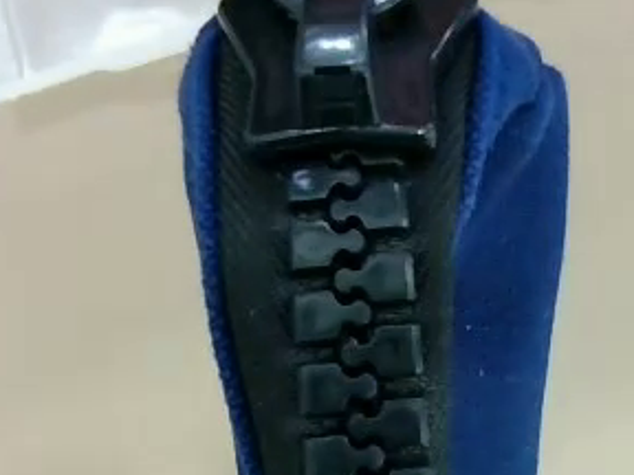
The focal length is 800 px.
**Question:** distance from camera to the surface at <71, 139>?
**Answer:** Measured from the camera, the surface at <71, 139> is 16.8 in away.

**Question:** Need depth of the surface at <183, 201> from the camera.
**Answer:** As far as I can tell, the surface at <183, 201> is 17.1 in from the camera.

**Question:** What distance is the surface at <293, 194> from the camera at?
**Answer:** In camera coordinates, the surface at <293, 194> has a depth of 3.2 in.

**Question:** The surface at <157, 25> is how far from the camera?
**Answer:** The surface at <157, 25> lies at roughly 16.7 in from the camera.

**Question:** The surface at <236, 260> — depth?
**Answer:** Seen from the camera, the surface at <236, 260> lies at a depth of 3.3 in.

